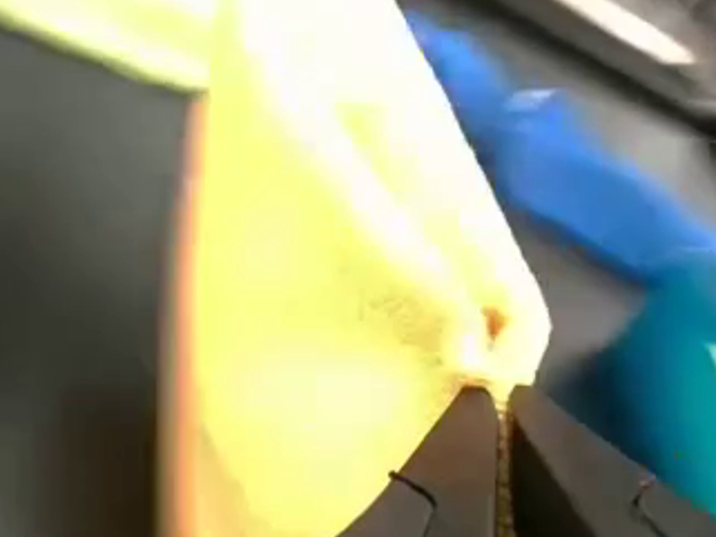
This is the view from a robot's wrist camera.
Along the camera's viewing axis, the spot at (x=177, y=259) is 27.1 centimetres out.
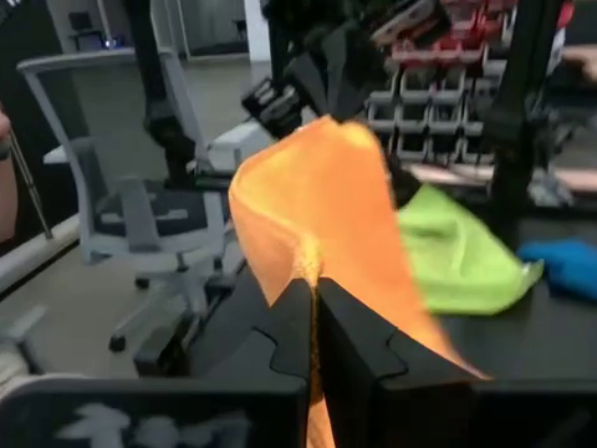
Along the camera's viewing axis, the spot at (x=52, y=426) is 3.5 centimetres out.
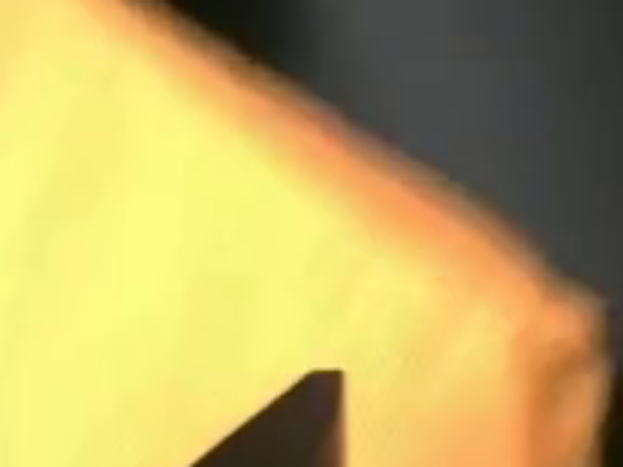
Along the camera's viewing axis, the spot at (x=100, y=188) is 19.7 centimetres out.
